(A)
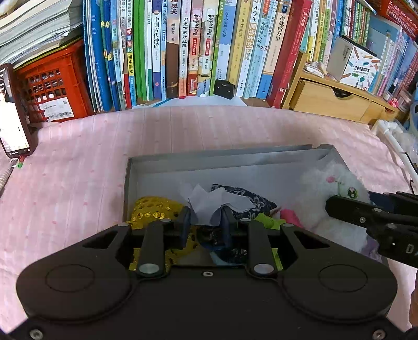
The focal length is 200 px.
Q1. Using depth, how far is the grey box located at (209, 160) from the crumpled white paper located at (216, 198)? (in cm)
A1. ~9.0 centimeters

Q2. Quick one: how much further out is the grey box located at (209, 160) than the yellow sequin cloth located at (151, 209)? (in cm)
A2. ~7.2 centimeters

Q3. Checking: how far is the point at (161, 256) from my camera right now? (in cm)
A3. ~6.7 centimeters

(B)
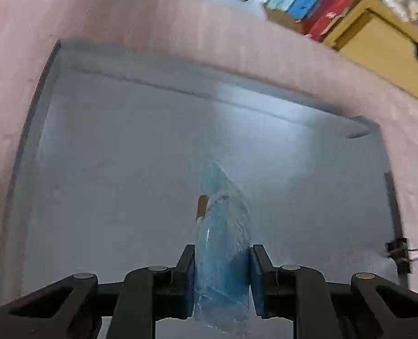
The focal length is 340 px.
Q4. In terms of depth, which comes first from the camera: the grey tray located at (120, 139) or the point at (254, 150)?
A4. the grey tray located at (120, 139)

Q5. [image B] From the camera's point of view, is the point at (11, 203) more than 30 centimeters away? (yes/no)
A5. no

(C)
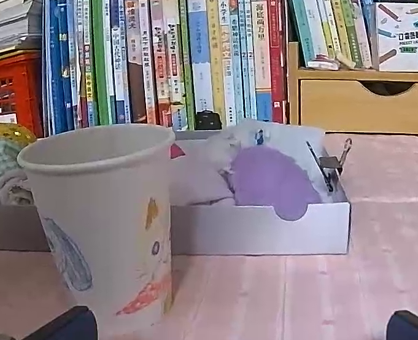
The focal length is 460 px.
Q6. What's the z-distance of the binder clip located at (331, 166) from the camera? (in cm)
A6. ~34.3 centimeters

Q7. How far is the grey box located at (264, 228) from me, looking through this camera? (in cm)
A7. ~27.7 centimeters

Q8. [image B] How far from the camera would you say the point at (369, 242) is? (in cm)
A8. ~28.3 centimeters

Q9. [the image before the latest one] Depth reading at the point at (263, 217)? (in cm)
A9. ~25.4 centimeters

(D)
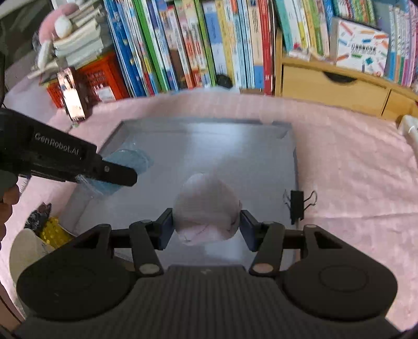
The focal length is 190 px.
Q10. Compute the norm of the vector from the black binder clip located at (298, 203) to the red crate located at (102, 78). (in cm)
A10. ~51.9 centimeters

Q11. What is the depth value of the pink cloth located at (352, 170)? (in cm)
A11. ~23.2 centimeters

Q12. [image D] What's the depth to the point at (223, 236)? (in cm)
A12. ~12.4 centimeters

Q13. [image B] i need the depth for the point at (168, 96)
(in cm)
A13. ~26.2 centimeters

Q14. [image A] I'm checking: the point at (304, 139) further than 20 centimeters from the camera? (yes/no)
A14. yes

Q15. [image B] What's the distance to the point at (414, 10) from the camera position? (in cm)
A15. ~35.4 centimeters

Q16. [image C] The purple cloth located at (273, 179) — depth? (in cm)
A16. ~29.9 centimeters

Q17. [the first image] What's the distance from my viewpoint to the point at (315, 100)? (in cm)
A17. ~34.2 centimeters

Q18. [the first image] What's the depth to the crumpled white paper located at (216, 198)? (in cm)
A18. ~15.4 centimeters

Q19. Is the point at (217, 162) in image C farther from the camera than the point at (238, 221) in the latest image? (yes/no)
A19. yes

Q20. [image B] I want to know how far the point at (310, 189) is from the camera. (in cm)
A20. ~28.1 centimeters

